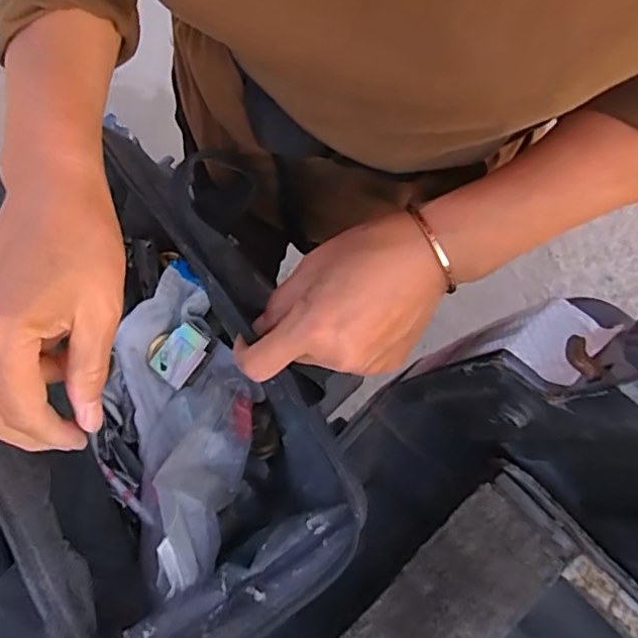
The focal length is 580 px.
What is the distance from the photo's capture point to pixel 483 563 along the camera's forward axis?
0.492 m

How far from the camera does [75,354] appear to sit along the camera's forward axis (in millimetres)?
279

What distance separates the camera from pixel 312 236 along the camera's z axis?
445 millimetres

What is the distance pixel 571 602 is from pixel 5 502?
0.459 meters

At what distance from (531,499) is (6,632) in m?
0.431

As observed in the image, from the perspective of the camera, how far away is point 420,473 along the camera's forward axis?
0.567 m

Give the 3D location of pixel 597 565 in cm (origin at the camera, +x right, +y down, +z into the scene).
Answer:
(21.1, 18.6, 50.6)

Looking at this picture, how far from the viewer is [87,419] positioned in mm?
290

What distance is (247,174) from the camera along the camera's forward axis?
0.421 metres

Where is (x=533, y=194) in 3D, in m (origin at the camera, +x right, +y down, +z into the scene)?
(0.115, -0.071, 0.327)

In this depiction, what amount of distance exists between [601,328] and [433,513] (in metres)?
0.274

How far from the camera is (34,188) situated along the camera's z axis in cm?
26.2

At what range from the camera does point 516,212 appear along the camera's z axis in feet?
1.077

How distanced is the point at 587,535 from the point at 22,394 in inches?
17.52

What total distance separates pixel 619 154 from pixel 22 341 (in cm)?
32.1

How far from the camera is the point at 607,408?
288mm

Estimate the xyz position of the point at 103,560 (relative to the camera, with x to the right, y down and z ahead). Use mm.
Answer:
(-150, 162, 402)
